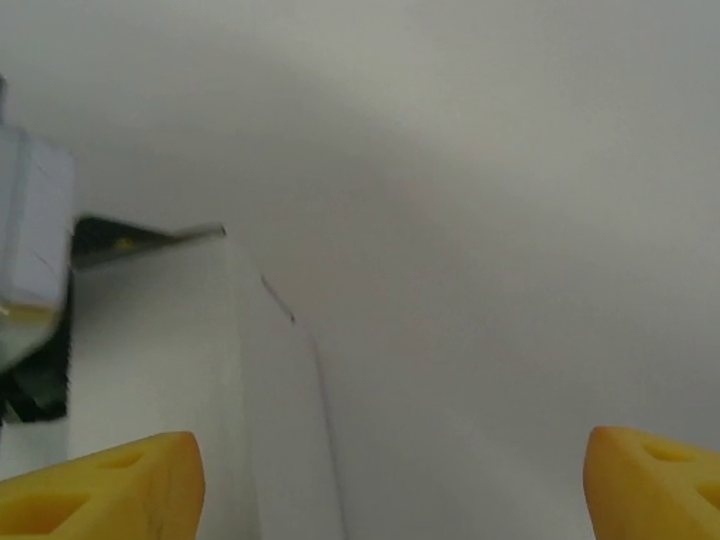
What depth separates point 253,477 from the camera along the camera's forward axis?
0.399 feet

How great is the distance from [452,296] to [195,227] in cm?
12.3

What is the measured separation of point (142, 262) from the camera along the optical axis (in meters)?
0.14

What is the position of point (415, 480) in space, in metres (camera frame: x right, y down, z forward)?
(0.020, 0.075, 0.202)

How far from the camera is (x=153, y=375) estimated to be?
0.440 feet

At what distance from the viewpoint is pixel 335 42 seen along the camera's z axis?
0.29 m

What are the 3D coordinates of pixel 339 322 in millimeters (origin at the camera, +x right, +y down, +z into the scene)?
(-8, 21, 229)

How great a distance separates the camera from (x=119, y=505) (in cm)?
7.2

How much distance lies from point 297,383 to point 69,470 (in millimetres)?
106

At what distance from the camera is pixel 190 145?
280mm

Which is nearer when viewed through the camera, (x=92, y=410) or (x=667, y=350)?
(x=92, y=410)

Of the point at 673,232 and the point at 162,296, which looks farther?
the point at 673,232

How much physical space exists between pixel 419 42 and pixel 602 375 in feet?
0.59

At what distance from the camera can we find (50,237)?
0.10 meters

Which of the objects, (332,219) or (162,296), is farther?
(332,219)

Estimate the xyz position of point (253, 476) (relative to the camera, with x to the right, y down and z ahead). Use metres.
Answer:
(-0.023, 0.044, 0.122)

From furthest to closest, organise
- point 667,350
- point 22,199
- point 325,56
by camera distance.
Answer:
point 325,56 > point 667,350 > point 22,199

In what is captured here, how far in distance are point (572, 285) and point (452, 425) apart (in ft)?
0.23

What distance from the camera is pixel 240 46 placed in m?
0.30

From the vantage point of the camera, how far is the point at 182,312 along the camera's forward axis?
138 millimetres

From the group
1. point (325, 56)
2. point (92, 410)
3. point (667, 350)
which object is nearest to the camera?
point (92, 410)

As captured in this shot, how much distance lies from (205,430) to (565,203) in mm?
168
